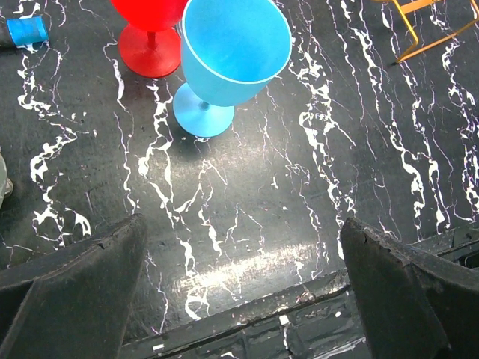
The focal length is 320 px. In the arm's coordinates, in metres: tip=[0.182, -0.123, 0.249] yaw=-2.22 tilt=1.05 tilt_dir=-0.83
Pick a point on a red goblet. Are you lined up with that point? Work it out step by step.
Red goblet: pixel (150, 39)
Going straight down, the gripper lands at: (185, 226)
Offset right in the picture ≈ -0.048 m
Offset up in the picture ≈ 0.211 m
Picture right, in the arm's axes = (cos(yaw), sin(yaw)) = (cos(-2.22), sin(-2.22)) = (-0.605, -0.797)
Picture up, in the arm's axes = (-sin(yaw), cos(yaw)) = (0.797, -0.605)
Move = offset right * picture right + offset up * picture up = -0.048 * (-0.605, -0.797) + 0.211 * (0.797, -0.605) = (0.197, -0.089) m
Target = tip + move = (0.182, -0.123) + (0.197, -0.089) = (0.379, -0.212) m
Length of the move = sqrt(0.197^2 + (-0.089)^2) = 0.216 m
Lined up (within 0.02 m)? 0.216 >= 0.02, so no
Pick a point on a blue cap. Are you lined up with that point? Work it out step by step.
Blue cap: pixel (28, 33)
Going straight down, the gripper lands at: (185, 226)
Offset right in the picture ≈ -0.171 m
Offset up in the picture ≈ 0.200 m
Picture right, in the arm's axes = (cos(yaw), sin(yaw)) = (cos(-2.22), sin(-2.22)) = (-0.605, -0.797)
Picture up, in the arm's axes = (-sin(yaw), cos(yaw)) = (0.797, -0.605)
Move = offset right * picture right + offset up * picture up = -0.171 * (-0.605, -0.797) + 0.200 * (0.797, -0.605) = (0.263, 0.015) m
Target = tip + move = (0.182, -0.123) + (0.263, 0.015) = (0.445, -0.108) m
Length of the move = sqrt(0.263^2 + 0.015^2) = 0.263 m
Lined up (within 0.02 m)? 0.263 >= 0.02, so no
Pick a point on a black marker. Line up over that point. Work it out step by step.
Black marker: pixel (6, 34)
Going straight down, the gripper lands at: (185, 226)
Offset right in the picture ≈ -0.190 m
Offset up in the picture ≈ 0.196 m
Picture right, in the arm's axes = (cos(yaw), sin(yaw)) = (cos(-2.22), sin(-2.22)) = (-0.605, -0.797)
Picture up, in the arm's axes = (-sin(yaw), cos(yaw)) = (0.797, -0.605)
Move = offset right * picture right + offset up * picture up = -0.190 * (-0.605, -0.797) + 0.196 * (0.797, -0.605) = (0.271, 0.033) m
Target = tip + move = (0.182, -0.123) + (0.271, 0.033) = (0.453, -0.090) m
Length of the move = sqrt(0.271^2 + 0.033^2) = 0.273 m
Lined up already (within 0.02 m)? 0.273 >= 0.02, so no
